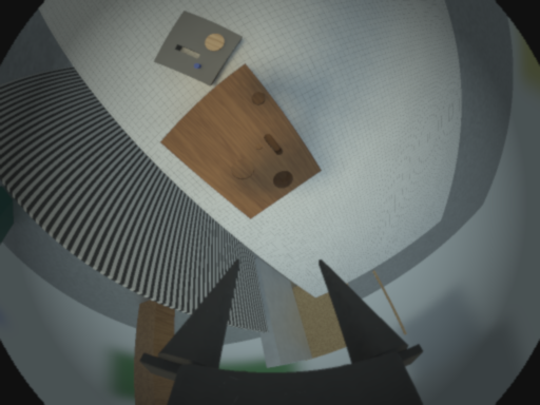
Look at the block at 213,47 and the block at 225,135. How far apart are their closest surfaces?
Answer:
6 millimetres
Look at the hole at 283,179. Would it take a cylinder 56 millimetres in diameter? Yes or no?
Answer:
no
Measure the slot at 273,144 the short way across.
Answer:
12 millimetres
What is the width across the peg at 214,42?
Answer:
27 millimetres
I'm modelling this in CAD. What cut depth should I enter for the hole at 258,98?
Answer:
9 millimetres
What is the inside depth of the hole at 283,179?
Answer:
29 millimetres
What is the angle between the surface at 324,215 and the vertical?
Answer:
90°
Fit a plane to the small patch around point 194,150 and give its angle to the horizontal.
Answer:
0°
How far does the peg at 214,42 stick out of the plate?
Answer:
9 millimetres
